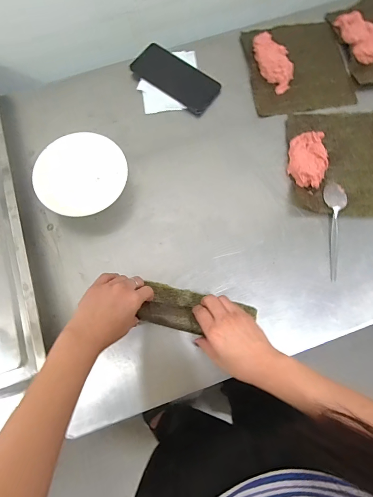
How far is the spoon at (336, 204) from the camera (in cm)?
52.8
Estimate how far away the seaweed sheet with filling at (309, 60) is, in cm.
61.7
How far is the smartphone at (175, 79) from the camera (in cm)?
61.2
